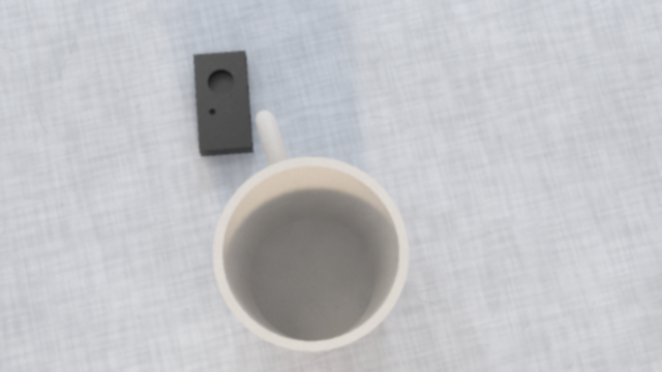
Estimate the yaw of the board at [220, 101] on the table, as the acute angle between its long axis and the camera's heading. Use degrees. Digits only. 7
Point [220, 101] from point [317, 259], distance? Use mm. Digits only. 111
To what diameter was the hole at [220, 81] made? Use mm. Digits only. 16
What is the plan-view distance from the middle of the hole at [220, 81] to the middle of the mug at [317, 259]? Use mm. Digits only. 131
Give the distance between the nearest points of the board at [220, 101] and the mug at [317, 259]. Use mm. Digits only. 21
